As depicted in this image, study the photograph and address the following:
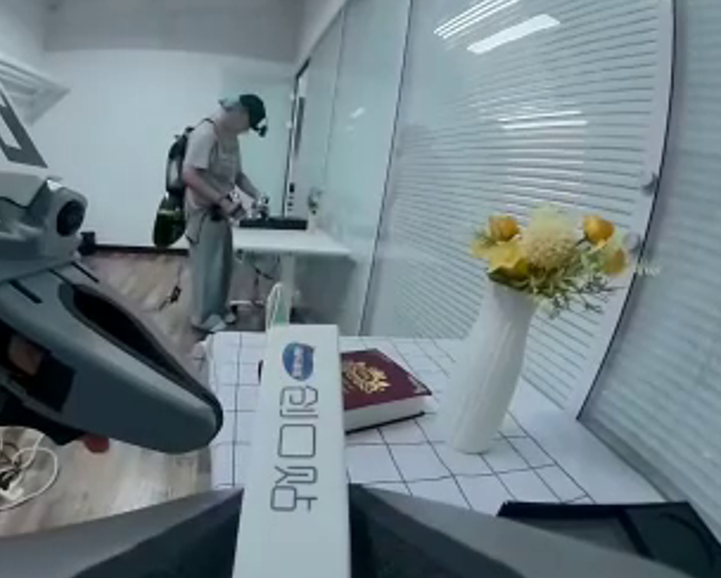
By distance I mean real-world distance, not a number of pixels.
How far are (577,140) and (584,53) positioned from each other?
19.8 centimetres

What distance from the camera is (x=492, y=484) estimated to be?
421 millimetres

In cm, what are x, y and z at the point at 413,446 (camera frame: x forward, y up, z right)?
(47.2, -21.7, 7.8)

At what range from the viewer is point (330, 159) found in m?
2.472

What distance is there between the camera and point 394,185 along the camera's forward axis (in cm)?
149.5

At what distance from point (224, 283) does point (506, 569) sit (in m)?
2.608

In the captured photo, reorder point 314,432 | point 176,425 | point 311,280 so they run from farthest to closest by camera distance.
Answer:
point 311,280, point 176,425, point 314,432

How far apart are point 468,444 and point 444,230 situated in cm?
79.3

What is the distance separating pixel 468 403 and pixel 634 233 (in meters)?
0.420

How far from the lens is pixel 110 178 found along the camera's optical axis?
3631 mm

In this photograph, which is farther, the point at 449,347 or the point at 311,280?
the point at 311,280

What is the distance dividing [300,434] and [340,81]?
8.927ft

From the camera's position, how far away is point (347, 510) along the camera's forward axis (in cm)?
8.5

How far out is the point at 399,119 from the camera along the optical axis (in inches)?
58.39

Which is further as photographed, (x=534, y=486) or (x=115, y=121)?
(x=115, y=121)

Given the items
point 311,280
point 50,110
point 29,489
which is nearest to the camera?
point 29,489

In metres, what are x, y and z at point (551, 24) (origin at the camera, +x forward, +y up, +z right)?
(0.724, 0.629, 0.472)

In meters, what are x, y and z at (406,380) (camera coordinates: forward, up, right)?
(0.561, -0.144, 0.075)

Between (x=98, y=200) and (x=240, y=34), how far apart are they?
268.9 cm

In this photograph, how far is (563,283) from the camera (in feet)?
1.245

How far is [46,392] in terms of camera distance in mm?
94

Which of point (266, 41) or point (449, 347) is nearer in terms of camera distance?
point (449, 347)

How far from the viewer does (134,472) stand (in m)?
1.086
